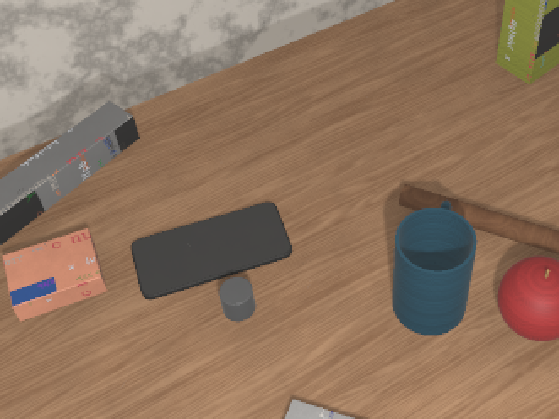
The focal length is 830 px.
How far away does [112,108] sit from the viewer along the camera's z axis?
998mm

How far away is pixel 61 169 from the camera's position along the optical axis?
946mm

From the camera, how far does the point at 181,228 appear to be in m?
0.92

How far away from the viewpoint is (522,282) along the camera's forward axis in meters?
0.77

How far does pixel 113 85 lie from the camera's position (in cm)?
136.9

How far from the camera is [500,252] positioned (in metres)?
0.87

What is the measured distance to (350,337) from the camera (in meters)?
0.83

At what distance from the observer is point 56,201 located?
966 mm
